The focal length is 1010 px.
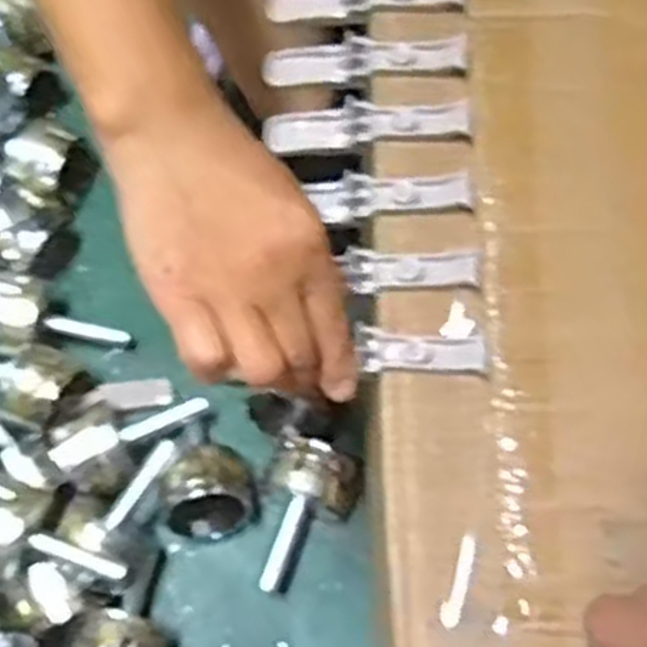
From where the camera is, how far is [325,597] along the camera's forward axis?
0.718m

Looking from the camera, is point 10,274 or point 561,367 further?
point 10,274

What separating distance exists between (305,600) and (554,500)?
1.084ft

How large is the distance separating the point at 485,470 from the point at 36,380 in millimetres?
395

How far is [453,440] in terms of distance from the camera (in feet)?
1.453

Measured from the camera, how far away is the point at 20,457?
0.701 meters

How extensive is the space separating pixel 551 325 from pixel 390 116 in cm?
13.0

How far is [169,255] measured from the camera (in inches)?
15.66

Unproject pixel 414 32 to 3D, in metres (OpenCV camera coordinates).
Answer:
(0.047, -0.148, 0.526)

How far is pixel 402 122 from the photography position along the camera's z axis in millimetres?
501

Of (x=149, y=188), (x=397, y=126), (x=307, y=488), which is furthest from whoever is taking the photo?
(x=307, y=488)

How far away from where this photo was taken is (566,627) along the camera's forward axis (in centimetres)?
40.6

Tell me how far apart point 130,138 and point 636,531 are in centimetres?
26.4

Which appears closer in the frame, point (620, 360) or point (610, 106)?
point (620, 360)

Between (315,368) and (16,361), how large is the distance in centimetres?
36.4

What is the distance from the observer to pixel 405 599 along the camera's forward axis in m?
0.417

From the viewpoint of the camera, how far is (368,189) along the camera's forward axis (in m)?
0.487

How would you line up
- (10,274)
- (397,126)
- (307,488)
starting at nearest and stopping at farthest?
1. (397,126)
2. (307,488)
3. (10,274)

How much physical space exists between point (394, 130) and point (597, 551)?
0.223m

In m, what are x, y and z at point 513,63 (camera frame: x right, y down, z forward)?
(0.095, -0.129, 0.512)

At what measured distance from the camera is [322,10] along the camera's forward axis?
535mm

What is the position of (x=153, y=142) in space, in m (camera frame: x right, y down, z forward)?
(-0.067, -0.071, 0.408)

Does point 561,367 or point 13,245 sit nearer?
point 561,367
